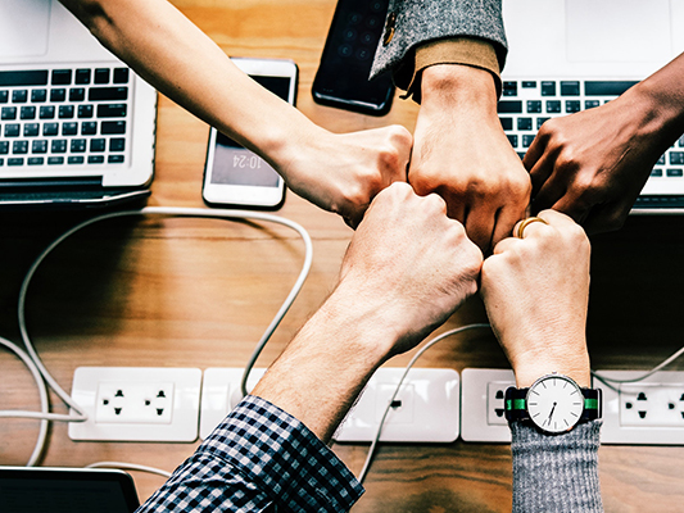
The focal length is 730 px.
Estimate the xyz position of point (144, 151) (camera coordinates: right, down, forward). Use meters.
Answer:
(-0.24, -0.13, 0.94)

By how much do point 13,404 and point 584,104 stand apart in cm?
80

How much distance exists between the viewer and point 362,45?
3.24 feet

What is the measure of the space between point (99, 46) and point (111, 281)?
0.96 feet

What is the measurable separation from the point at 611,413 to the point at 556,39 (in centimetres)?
47

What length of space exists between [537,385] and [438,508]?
265mm

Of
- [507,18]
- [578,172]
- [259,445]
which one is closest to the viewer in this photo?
[259,445]

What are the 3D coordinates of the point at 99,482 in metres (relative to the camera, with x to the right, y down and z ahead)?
(-0.24, 0.23, 0.76)

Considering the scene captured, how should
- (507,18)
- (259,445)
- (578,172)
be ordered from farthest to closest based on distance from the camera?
(507,18) > (578,172) > (259,445)

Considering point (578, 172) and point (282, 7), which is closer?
point (578, 172)

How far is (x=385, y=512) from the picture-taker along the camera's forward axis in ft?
2.82

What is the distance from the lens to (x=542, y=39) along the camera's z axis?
2.99 ft

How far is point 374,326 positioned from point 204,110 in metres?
0.34

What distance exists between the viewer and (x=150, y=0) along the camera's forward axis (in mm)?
875

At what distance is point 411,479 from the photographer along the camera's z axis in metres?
0.87

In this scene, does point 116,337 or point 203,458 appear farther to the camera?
point 116,337

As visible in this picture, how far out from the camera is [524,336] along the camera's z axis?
715 millimetres

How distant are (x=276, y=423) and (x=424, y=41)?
0.45m

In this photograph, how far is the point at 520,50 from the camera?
2.98ft

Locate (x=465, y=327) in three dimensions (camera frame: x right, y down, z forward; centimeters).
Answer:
(15, 9, 88)

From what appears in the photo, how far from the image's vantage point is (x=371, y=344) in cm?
69

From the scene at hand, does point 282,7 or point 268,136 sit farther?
point 282,7

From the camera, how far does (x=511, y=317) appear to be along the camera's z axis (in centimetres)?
72
